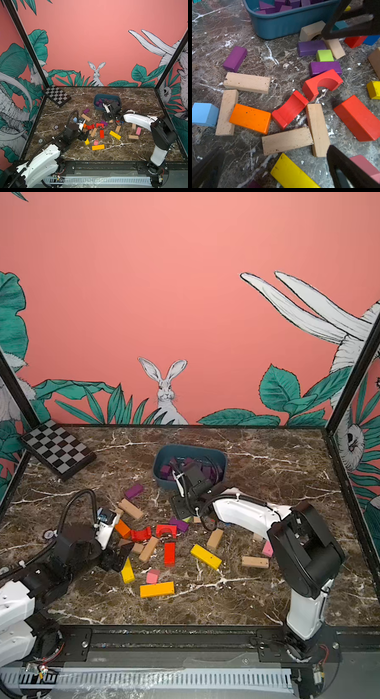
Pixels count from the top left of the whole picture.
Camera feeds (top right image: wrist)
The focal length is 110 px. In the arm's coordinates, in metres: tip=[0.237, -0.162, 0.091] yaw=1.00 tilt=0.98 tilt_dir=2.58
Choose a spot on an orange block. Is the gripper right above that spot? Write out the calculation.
Orange block: pixel (251, 117)
Spot straight below the gripper: (275, 151)
Gap right in the image: about -0.037 m
Gap up in the image: about 0.043 m
Image right, in the arm's axes = (cos(yaw), sin(yaw)) = (cos(1.00), sin(1.00)) = (0.540, 0.841)
Image up, in the arm's axes = (-sin(yaw), cos(yaw)) = (-0.841, 0.540)
Move = gap right * image right + gap up * image up = -0.037 * (0.540, 0.841) + 0.043 * (-0.841, 0.540) = (-0.056, -0.008) m
Target = tip + move = (0.237, -0.162) + (-0.056, -0.008) = (0.181, -0.170) m
Distance to move = sqrt((-0.056)^2 + (-0.008)^2) = 0.057 m
Lined up (within 0.02 m)? 0.057 >= 0.02, so no
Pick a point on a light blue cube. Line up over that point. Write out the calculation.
Light blue cube: pixel (202, 114)
Spot straight below the gripper: (275, 151)
Gap right in the image: about -0.112 m
Gap up in the image: about 0.048 m
Image right, in the arm's axes = (cos(yaw), sin(yaw)) = (cos(1.00), sin(1.00)) = (0.540, 0.841)
Image up, in the arm's axes = (-sin(yaw), cos(yaw)) = (-0.841, 0.540)
Move = gap right * image right + gap up * image up = -0.112 * (0.540, 0.841) + 0.048 * (-0.841, 0.540) = (-0.101, -0.068) m
Target = tip + move = (0.237, -0.162) + (-0.101, -0.068) = (0.136, -0.230) m
Distance to move = sqrt((-0.101)^2 + (-0.068)^2) = 0.122 m
Lined up already (within 0.02 m)? 0.122 >= 0.02, so no
